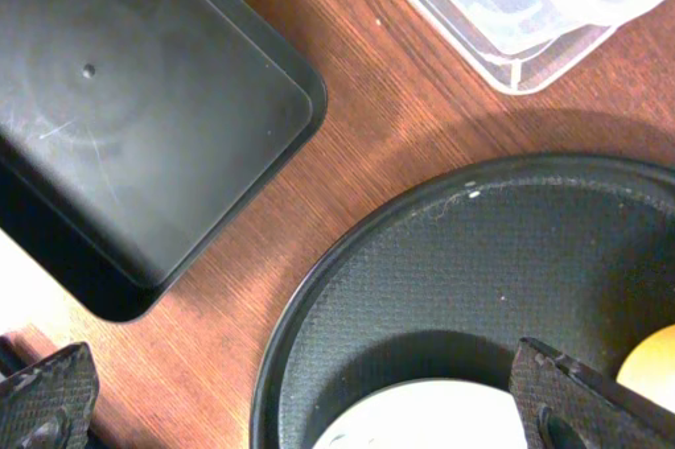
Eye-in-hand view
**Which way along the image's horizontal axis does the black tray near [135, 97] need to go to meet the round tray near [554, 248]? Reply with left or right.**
right

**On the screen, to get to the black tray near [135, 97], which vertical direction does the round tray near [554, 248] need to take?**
up

